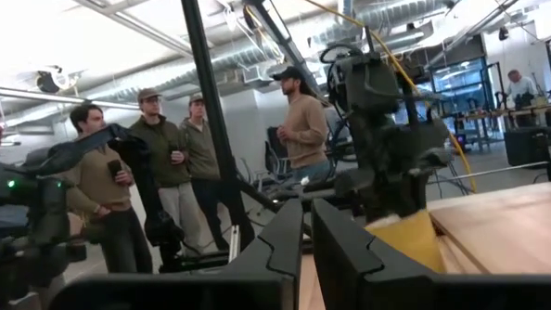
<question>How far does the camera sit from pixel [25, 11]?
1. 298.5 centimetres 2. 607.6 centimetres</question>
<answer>1.</answer>
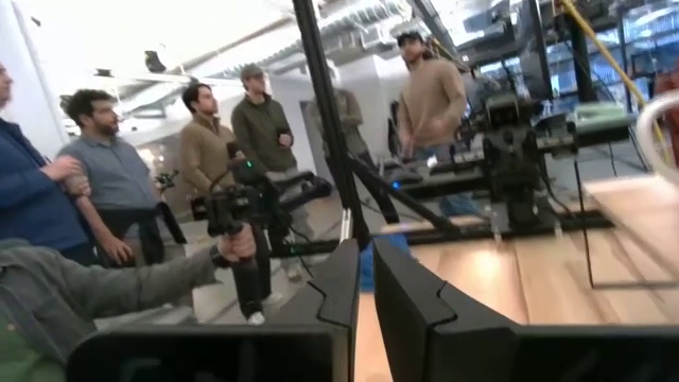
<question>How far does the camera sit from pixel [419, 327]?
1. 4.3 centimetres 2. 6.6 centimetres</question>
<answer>2.</answer>
